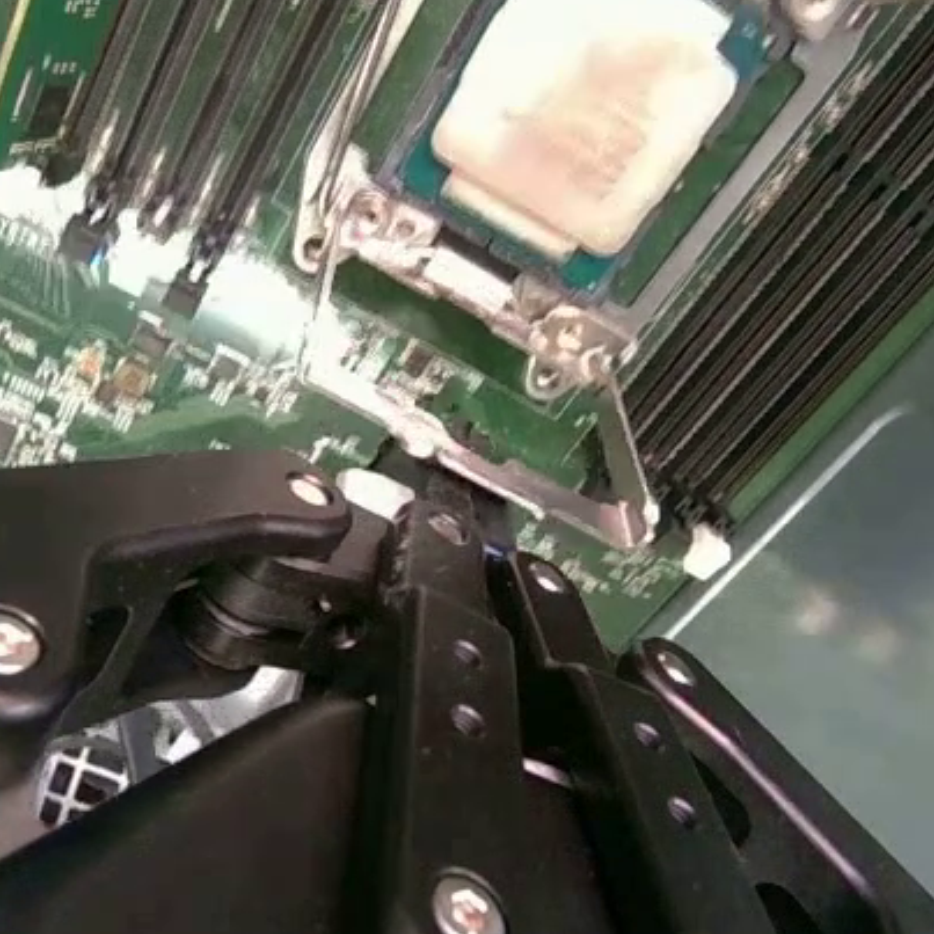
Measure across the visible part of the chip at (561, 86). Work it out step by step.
Physical span ≈ 4.3 cm
Endpoints: (483, 37), (685, 165)
Apparent span = sqrt((685 - 483)^2 + (165 - 37)^2) = 239 px
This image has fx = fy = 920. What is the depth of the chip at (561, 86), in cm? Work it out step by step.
Depth = focal length * physical span / apparent span = 920 * 4.3 / 239 = 16.6 cm
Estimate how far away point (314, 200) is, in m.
0.17
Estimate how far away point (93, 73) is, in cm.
15.8
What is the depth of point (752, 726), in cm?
11.4
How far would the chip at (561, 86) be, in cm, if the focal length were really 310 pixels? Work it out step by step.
Depth = focal length * physical span / apparent span = 310 * 4.3 / 239 = 5.6 cm
